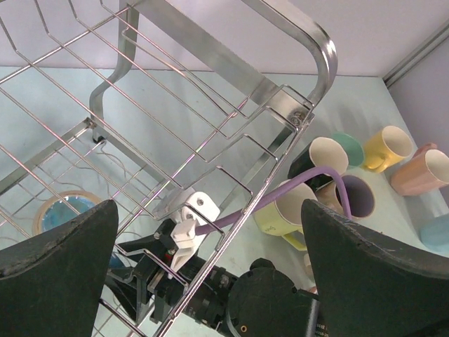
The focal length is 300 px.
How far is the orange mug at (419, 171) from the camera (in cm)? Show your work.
Physical span: about 7.9 cm
Edges: (409, 160), (435, 188)
Span in pixels = sqrt((435 - 409)^2 + (188 - 160)^2) = 38 px
Distance = focal length * physical span / span in pixels = 300 * 7.9 / 38 = 62.4 cm
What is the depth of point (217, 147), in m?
0.638
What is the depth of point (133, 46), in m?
0.326
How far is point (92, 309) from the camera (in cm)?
10.6
